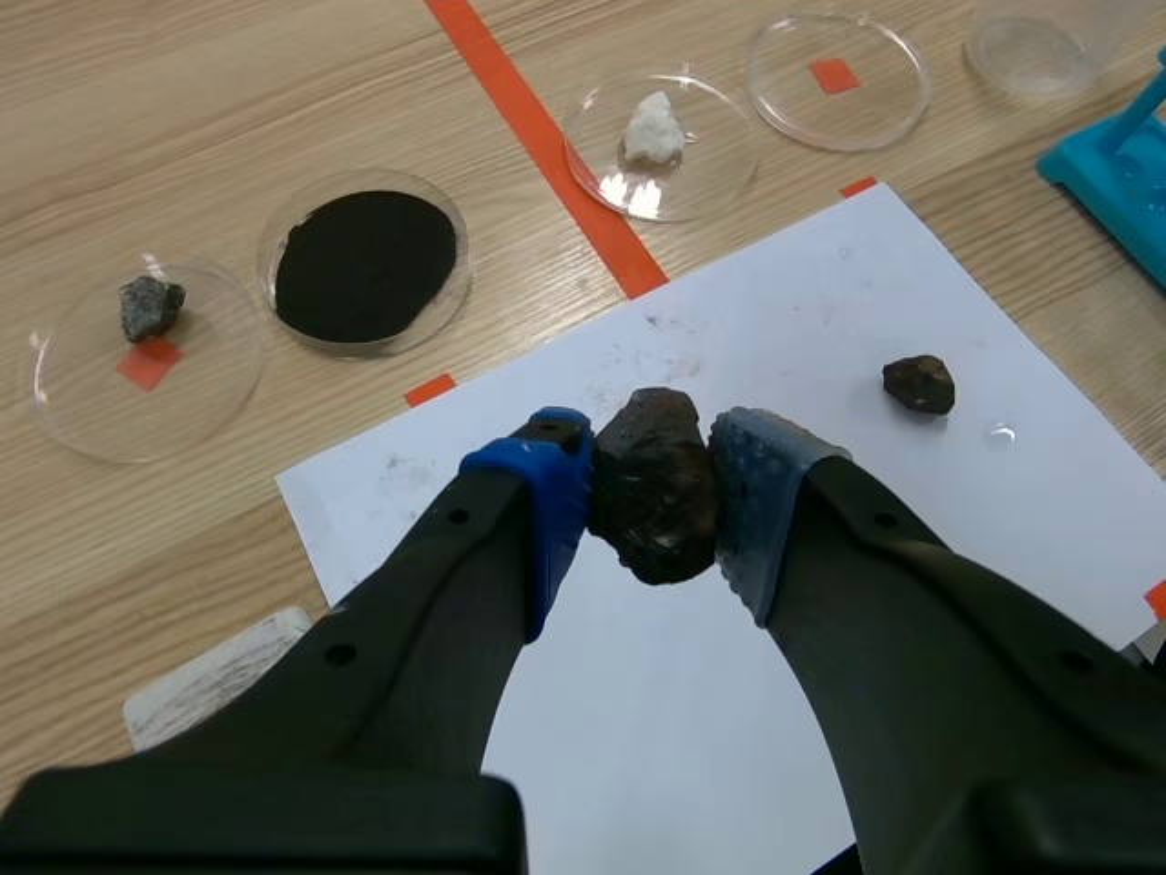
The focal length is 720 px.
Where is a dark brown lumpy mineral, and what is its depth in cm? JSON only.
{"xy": [656, 511], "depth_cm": 12.8}
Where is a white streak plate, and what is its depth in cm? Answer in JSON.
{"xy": [210, 680], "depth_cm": 22.6}
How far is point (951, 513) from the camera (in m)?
0.266
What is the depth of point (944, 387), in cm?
26.6
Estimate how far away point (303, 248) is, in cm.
29.9
